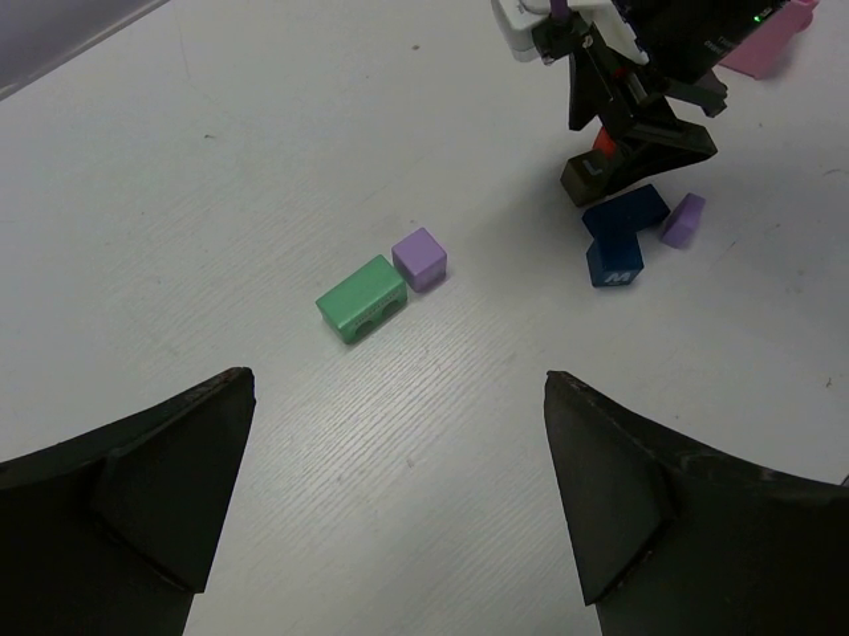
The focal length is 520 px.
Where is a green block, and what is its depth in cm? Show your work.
Position in the image: (364, 301)
Endpoints: (331, 325), (399, 274)
Apparent size = √((399 − 331)² + (325 − 274)²) = 85 px
Real size ≈ 6.0 cm
Depth = focal length × real size ÷ apparent size = 520 × 6.0 ÷ 85 = 36.7 cm
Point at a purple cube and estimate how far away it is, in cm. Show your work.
Position in the image: (419, 259)
Endpoints: (402, 276), (439, 246)
Apparent size = √((439 − 402)² + (276 − 246)²) = 48 px
Real size ≈ 3.5 cm
Depth = focal length × real size ÷ apparent size = 520 × 3.5 ÷ 48 = 37.9 cm
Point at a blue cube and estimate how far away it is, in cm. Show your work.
Position in the image: (614, 257)
Endpoints: (588, 262), (641, 258)
Apparent size = √((641 − 588)² + (262 − 258)²) = 53 px
Real size ≈ 3.7 cm
Depth = focal length × real size ÷ apparent size = 520 × 3.7 ÷ 53 = 36.3 cm
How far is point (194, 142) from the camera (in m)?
0.45
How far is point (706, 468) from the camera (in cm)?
7.7
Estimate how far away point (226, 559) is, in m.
0.34
